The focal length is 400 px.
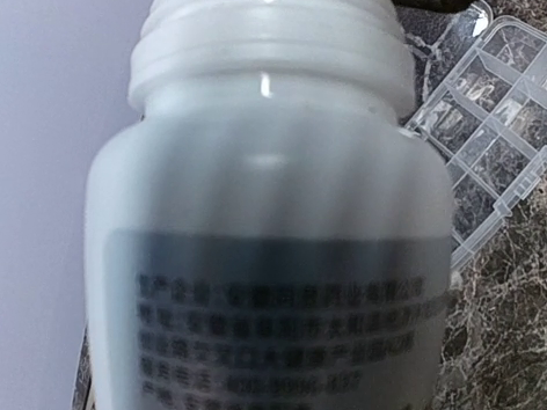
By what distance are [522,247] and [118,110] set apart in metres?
0.474

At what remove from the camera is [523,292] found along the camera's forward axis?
14.2cm

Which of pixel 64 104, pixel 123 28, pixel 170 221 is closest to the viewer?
pixel 170 221

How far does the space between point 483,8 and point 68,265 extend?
19.32 inches

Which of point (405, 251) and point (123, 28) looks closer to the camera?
point (405, 251)

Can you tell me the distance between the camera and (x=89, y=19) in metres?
0.444

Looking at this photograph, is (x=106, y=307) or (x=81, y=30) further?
(x=81, y=30)

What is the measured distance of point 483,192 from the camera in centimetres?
16.7

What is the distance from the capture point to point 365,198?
0.048 metres

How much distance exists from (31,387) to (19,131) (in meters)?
0.324

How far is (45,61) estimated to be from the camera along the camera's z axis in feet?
1.348

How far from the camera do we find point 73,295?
0.449 meters

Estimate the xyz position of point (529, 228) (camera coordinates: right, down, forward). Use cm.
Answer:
(11.1, 0.9, 14.8)

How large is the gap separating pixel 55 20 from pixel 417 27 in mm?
428

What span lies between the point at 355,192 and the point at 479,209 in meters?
0.146

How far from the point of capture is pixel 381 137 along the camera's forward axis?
0.052 metres

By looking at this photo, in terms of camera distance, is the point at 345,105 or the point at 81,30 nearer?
the point at 345,105

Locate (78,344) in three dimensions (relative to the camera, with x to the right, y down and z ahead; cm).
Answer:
(-25.4, 18.0, 45.1)

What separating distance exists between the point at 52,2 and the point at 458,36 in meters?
0.465

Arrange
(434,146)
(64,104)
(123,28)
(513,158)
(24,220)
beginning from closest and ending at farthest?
(513,158), (434,146), (24,220), (64,104), (123,28)

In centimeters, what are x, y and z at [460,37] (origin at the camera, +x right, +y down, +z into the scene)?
(10.6, -9.5, 19.4)

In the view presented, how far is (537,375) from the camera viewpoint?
0.126 meters

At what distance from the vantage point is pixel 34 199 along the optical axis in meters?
0.414
